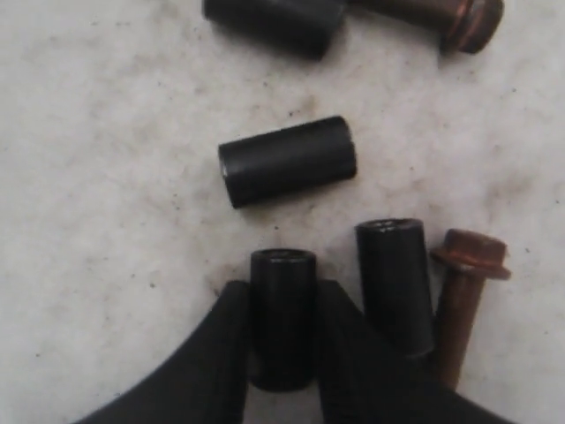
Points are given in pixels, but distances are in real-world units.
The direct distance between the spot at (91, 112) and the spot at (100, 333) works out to 0.061 m.
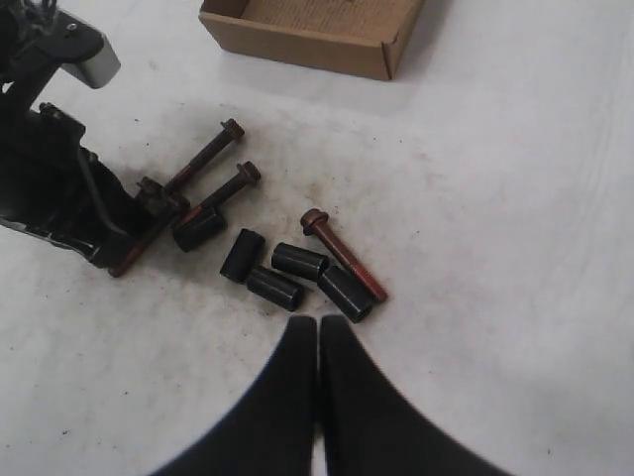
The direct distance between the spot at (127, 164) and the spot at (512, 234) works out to 0.288 m.
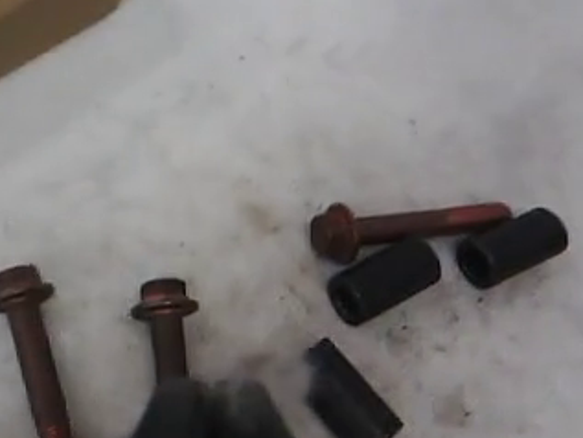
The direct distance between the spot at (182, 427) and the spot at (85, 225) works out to 0.174 m.
